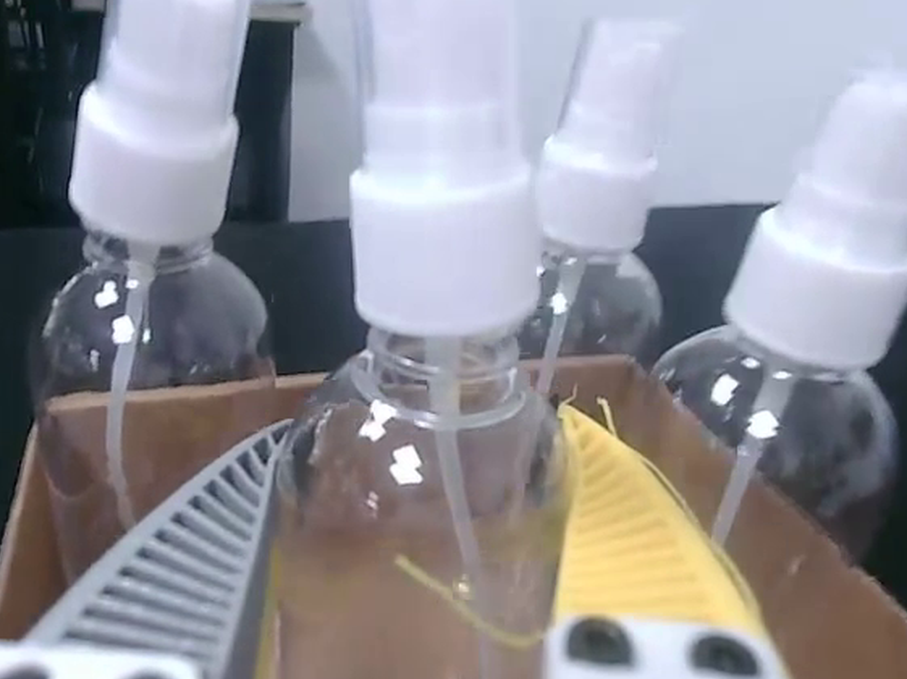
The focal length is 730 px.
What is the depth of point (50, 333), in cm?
11.3
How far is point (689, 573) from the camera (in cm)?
8.7
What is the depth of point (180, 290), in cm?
10.9
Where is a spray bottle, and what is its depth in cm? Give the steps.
Pixel: (600, 298)
Edges: (589, 352), (608, 21)
Size in pixels = √((608 − 589)² + (352 − 21)²) = 332 px
Actual size ≈ 5.8 cm
Distance from the camera = focal length × actual size ÷ size in pixels = 730 × 5.8 ÷ 332 = 12.8 cm
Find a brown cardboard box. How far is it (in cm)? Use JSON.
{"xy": [885, 653], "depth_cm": 12.9}
